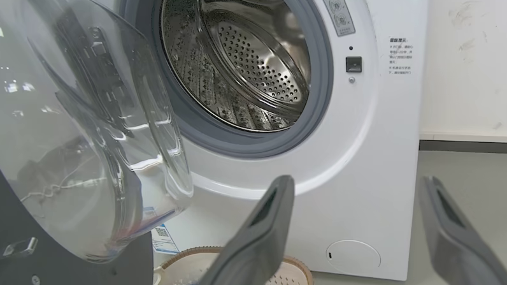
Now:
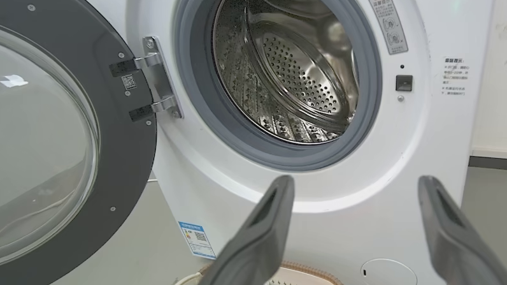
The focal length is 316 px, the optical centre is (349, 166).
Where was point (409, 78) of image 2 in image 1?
[358, 60]
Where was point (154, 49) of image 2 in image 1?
[99, 38]
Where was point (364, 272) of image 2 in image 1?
[330, 255]
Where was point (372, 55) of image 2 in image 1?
[321, 37]
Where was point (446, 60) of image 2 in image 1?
[391, 40]
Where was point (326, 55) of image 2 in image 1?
[284, 44]
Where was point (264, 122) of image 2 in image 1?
[223, 112]
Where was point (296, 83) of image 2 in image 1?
[255, 73]
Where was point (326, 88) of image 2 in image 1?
[286, 78]
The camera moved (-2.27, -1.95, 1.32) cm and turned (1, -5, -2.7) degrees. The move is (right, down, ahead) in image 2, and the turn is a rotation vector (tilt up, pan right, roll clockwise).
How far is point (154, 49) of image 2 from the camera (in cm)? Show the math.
Same point in image 1: (99, 38)
Lens distortion: too large to triangulate
Estimated depth ≈ 51.0 cm
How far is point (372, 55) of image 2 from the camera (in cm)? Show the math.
Same point in image 1: (321, 37)
Lens distortion: small
With the camera's turn undone = (321, 37) rotated by (-1, 5, 2.7) degrees = (355, 43)
Shift in x = 355 - 372 = -17 px
Pixels from centre = 355 - 349 = 6 px
Depth = (focal length * move right - pixels from centre * move ahead) / shift = (316 * (-2.27) - 6 * 1.32) / (-17) = (-717.32 - 7.92) / (-17) = -725.24 / (-17) = 42.7 cm
